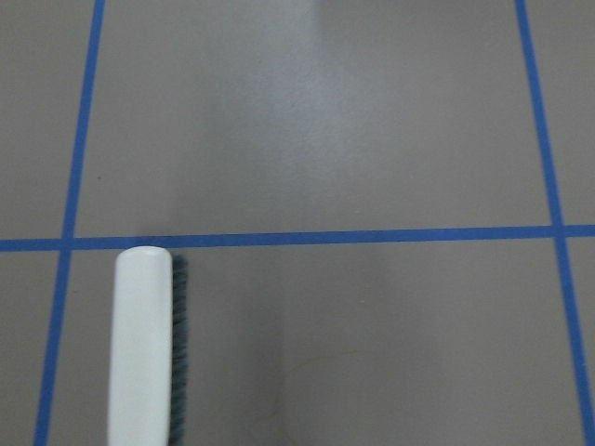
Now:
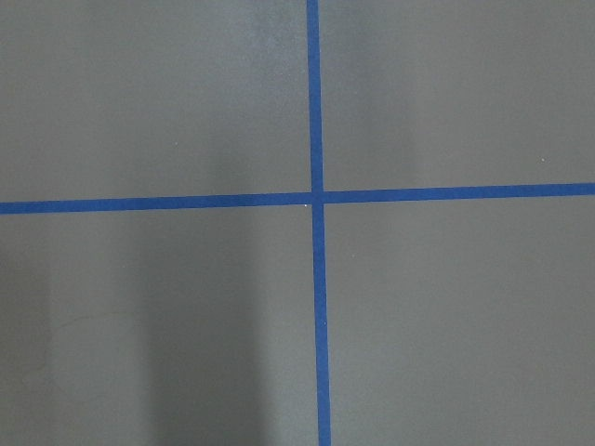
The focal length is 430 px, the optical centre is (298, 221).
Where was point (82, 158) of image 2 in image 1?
[319, 191]
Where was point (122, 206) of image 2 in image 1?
[360, 238]
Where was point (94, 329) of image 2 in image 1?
[334, 368]
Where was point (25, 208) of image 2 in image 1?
[261, 239]
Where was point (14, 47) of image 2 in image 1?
[251, 89]
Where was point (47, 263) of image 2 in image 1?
[284, 296]
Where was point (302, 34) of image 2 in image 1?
[524, 83]
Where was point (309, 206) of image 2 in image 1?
[551, 240]
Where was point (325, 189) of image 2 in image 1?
[566, 223]
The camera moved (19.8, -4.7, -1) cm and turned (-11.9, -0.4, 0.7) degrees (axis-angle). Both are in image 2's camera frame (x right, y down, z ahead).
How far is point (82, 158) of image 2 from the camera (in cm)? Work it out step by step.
Same point in image 1: (319, 191)
Lens distortion: small
With the camera's turn undone = (319, 191) rotated by (11.9, 0.4, -0.7) degrees = (322, 98)
Shift in x = 322 - 82 = 240 px
Pixels from centre = 322 - 298 = 24 px
Depth = (focal length * move right - pixels from centre * move ahead) / shift = (430 * 19.8 - 24 * (-1)) / 240 = (8514 - (-24)) / 240 = 8538 / 240 = 35.6 cm
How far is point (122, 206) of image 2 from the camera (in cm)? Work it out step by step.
Same point in image 1: (360, 238)
Lens distortion: small
With the camera's turn undone = (360, 238) rotated by (11.9, 0.4, -0.7) degrees = (364, 147)
Shift in x = 364 - 122 = 242 px
Pixels from centre = 364 - 298 = 66 px
Depth = (focal length * move right - pixels from centre * move ahead) / shift = (430 * 19.8 - 66 * (-1)) / 242 = (8514 - (-66)) / 242 = 8580 / 242 = 35.5 cm
